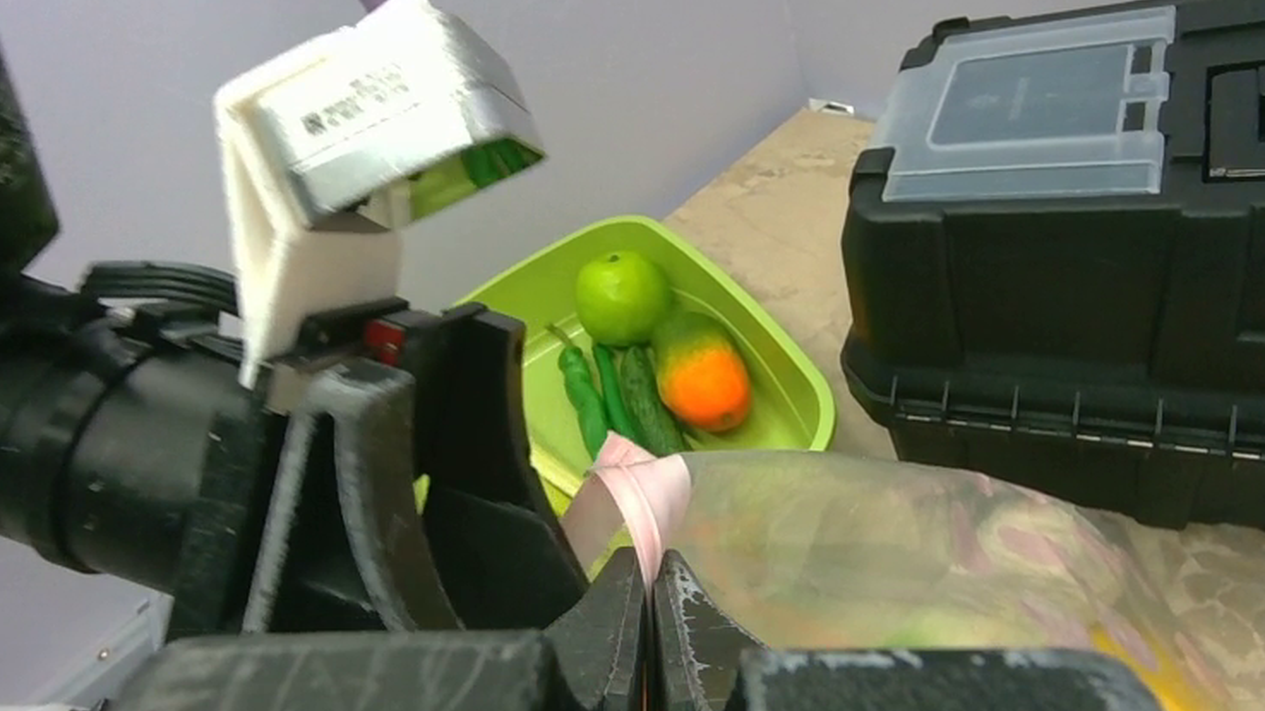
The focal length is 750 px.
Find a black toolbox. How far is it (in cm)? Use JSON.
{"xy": [1109, 223], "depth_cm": 27.5}
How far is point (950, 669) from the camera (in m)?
0.034
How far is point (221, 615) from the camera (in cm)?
13.9
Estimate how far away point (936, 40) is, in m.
0.395
